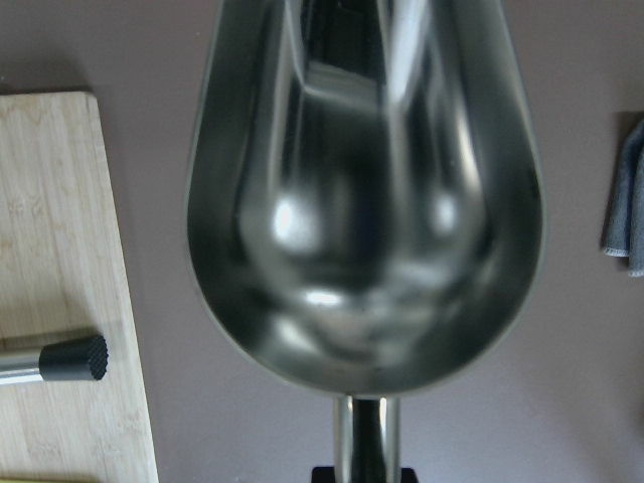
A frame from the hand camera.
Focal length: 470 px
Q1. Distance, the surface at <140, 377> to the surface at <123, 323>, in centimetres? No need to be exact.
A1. 5

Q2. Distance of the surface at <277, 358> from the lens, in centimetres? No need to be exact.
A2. 15

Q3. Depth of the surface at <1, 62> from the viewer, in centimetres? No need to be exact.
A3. 30

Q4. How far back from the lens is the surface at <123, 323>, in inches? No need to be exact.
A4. 13

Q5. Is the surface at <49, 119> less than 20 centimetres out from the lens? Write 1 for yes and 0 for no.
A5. 0

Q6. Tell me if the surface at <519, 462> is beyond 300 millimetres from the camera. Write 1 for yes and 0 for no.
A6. 1

